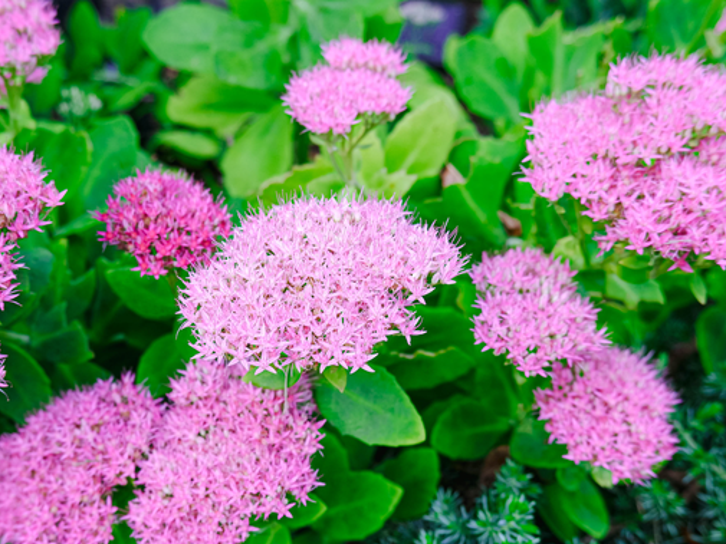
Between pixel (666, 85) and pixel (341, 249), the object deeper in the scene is pixel (666, 85).
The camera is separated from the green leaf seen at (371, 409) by 0.331 metres.
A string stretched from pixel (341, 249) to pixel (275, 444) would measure 0.090 metres.
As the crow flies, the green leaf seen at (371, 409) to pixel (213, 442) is 0.070 metres.
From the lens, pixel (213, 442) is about 0.334 metres away.
